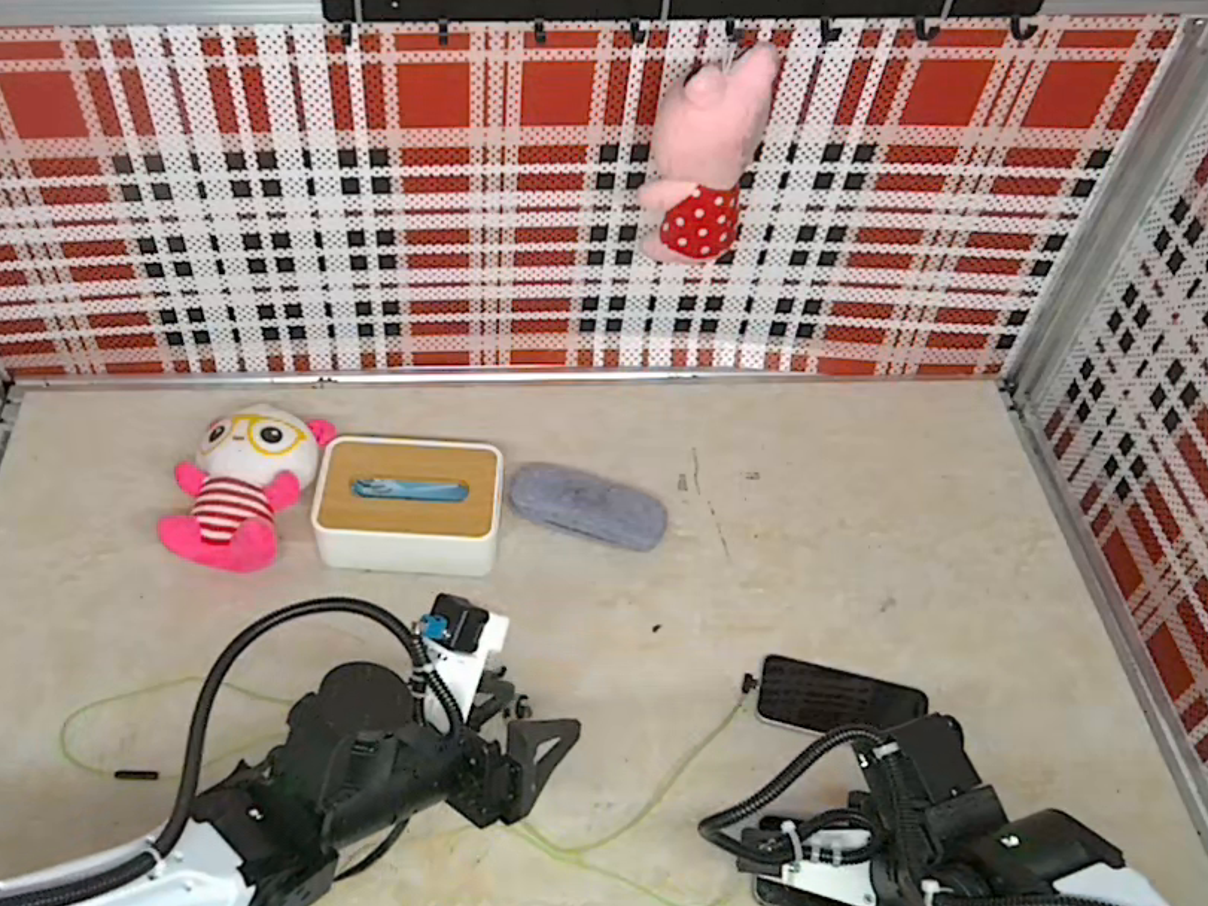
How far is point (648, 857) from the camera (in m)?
0.90
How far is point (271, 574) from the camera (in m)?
1.06
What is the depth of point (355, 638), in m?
1.03
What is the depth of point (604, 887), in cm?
88.6
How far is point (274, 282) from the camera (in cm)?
119.1
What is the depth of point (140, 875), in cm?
55.2
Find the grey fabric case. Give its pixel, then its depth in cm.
(550, 495), 108.9 cm
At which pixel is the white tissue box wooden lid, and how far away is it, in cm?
(411, 489), 110.0 cm
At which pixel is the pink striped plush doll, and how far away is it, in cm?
(255, 461), 107.0 cm
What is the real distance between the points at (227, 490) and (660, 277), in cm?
52.3
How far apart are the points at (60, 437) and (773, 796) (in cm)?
85.5
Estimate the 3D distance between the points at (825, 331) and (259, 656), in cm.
81.3
